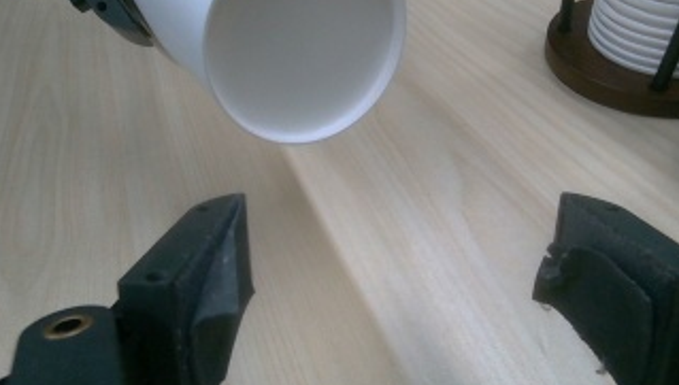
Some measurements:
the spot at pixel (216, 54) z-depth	10.0 cm
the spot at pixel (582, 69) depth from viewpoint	22.3 cm
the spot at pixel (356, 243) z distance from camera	19.0 cm
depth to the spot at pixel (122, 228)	21.6 cm
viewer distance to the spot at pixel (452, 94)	24.3 cm
